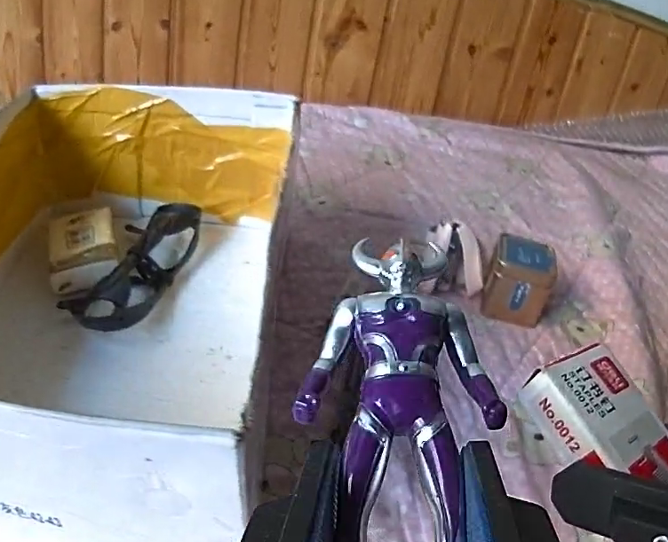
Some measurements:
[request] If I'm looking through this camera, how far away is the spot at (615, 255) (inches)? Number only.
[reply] 19.0
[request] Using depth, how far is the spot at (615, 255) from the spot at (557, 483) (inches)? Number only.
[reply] 16.3
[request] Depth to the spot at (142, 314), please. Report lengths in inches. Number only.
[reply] 13.9
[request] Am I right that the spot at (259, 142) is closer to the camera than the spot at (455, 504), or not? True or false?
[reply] false
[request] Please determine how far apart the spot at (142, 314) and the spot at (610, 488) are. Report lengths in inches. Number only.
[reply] 12.1
